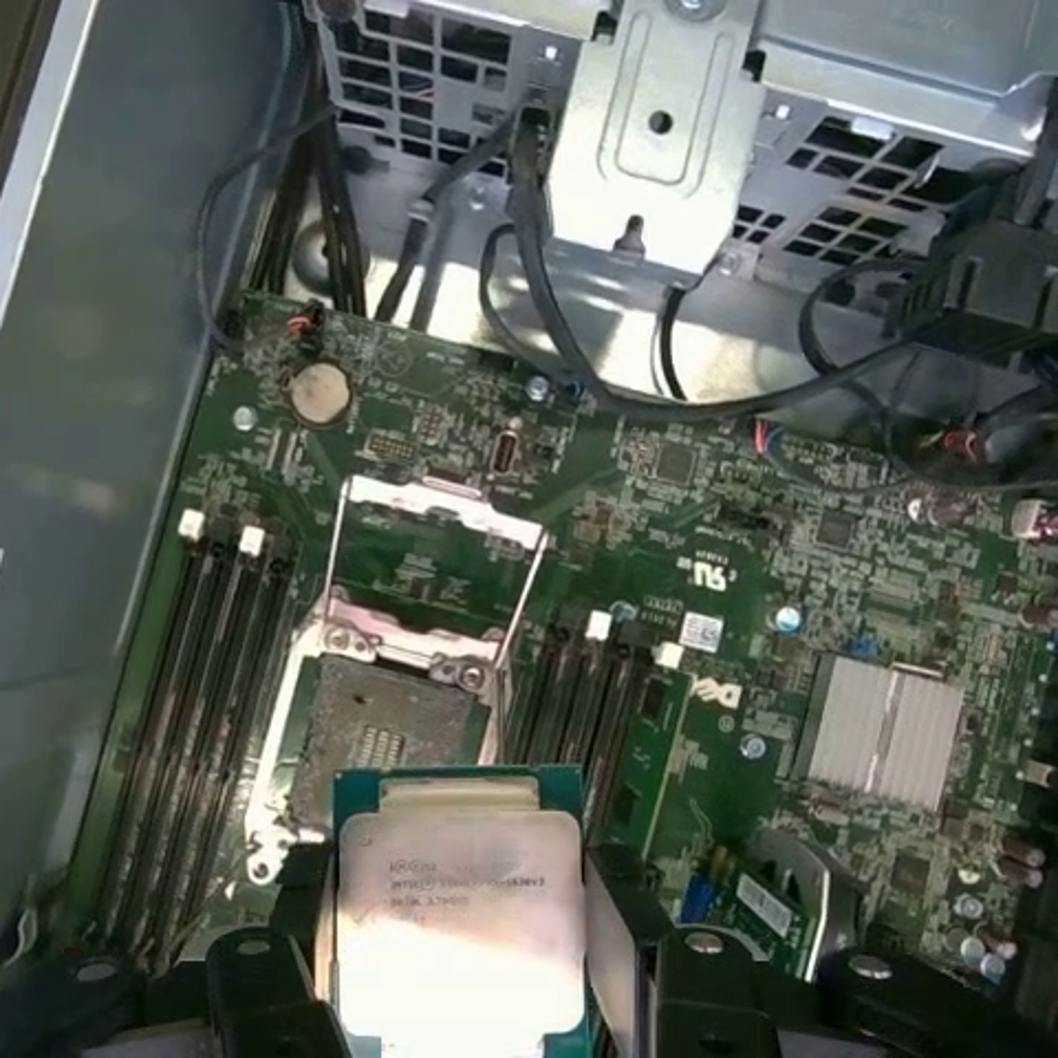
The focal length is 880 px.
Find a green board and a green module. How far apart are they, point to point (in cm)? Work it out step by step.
Green board: pixel (673, 523), depth ~ 29.6 cm
Green module: pixel (757, 651), depth ~ 29.4 cm
Difference across the image ~ 5.1 cm
Depth difference = 29.6 - 29.4 = 0.2 cm
Straight-line distance = sqrt(difference across the image**2 + depth difference**2) = sqrt(5.1**2 + 0.2**2) = 5.1 cm
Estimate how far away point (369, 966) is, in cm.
15.2
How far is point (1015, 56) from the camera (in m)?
0.219
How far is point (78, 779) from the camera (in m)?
0.291
